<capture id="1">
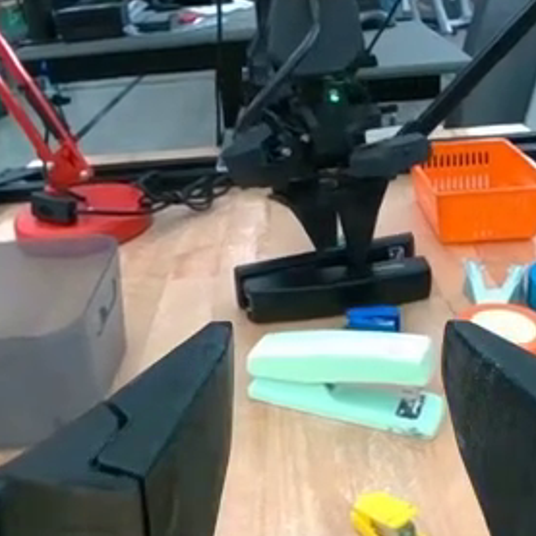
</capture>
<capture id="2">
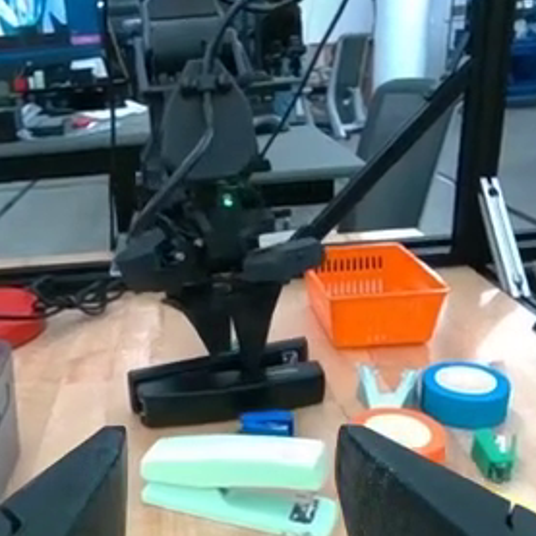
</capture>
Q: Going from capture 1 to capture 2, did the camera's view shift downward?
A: no
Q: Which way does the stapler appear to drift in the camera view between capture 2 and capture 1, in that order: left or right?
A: right
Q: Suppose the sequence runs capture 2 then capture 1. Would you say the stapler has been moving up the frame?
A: yes
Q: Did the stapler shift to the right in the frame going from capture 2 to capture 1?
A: yes
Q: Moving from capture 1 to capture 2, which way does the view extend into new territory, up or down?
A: up
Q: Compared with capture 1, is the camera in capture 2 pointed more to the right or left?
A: right
